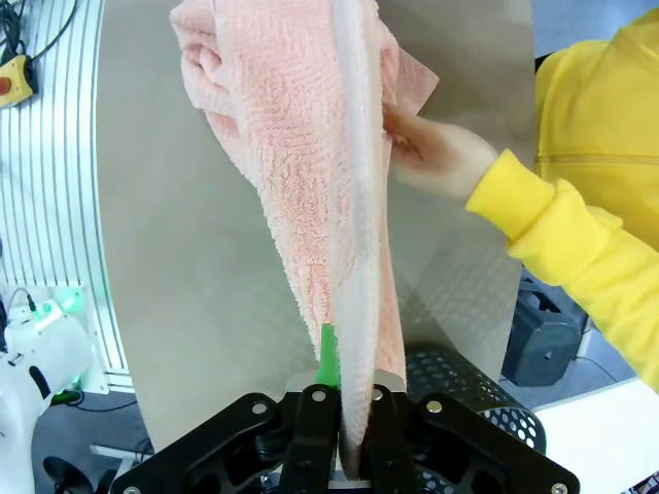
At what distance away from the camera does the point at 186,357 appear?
19.62 inches

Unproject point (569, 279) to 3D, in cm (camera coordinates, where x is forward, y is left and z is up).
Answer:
(30.9, -23.2, -2.5)

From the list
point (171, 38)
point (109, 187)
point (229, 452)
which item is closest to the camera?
point (229, 452)

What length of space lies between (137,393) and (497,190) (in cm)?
57.0

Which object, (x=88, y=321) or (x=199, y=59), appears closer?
(x=199, y=59)

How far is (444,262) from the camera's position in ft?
1.622

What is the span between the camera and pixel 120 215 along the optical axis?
43.6cm

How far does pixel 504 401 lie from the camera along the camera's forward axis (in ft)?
1.152

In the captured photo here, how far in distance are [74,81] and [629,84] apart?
2.688 feet

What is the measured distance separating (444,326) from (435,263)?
0.100 meters

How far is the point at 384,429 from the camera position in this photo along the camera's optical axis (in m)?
0.088

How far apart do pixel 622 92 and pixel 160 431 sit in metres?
0.818

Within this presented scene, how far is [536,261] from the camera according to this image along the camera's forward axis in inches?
12.01

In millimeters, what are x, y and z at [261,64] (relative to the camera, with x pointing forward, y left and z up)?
(240, 50, 136)

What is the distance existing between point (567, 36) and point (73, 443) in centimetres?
338.6

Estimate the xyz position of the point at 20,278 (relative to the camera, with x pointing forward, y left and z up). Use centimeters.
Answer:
(57.4, 64.0, -5.1)

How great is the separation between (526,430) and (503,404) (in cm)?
6.0

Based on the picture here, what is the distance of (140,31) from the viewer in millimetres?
373

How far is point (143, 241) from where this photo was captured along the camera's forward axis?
0.448 metres

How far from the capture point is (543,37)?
1.213 m

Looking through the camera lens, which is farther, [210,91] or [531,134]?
[531,134]

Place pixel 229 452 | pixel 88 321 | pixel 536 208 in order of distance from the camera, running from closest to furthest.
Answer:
pixel 229 452 < pixel 536 208 < pixel 88 321

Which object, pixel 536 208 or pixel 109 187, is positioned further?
pixel 109 187
